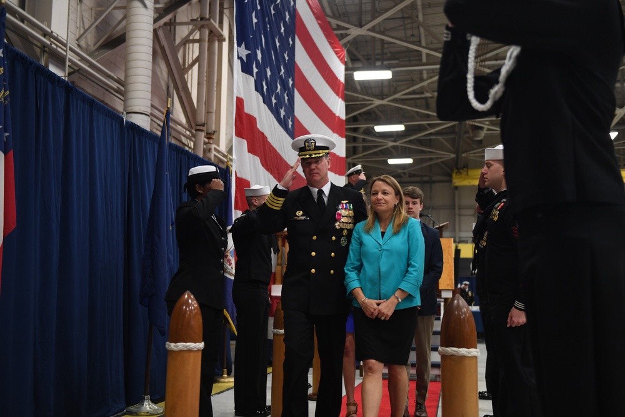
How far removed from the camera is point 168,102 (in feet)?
13.9

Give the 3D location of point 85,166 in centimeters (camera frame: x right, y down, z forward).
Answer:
(-156, -29, 393)

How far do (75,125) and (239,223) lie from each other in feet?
4.21

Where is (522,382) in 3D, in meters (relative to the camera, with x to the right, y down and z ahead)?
(1.00, 0.83, 2.72)

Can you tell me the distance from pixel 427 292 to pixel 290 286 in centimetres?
128

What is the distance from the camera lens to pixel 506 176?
4.07 ft

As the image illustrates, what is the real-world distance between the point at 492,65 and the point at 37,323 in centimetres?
1163

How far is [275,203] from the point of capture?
300 cm

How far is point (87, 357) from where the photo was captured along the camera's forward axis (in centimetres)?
379

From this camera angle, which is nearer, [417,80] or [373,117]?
[417,80]

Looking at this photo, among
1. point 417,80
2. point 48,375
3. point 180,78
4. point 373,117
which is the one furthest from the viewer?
point 373,117

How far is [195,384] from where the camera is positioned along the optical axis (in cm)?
209

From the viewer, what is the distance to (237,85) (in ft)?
13.7

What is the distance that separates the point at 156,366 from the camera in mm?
4711

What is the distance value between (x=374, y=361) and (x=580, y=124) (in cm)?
192

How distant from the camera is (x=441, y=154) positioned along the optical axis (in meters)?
21.8

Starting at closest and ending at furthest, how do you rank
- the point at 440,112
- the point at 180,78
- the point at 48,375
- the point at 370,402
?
1. the point at 440,112
2. the point at 370,402
3. the point at 48,375
4. the point at 180,78

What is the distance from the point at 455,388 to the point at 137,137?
3.63 meters

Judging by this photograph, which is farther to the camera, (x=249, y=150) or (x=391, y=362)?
(x=249, y=150)

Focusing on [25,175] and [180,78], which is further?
[180,78]

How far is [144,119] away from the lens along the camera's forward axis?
5.56 metres

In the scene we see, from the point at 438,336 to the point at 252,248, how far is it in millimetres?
5595

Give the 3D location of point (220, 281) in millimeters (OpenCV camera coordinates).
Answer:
(-559, 446, 3488)
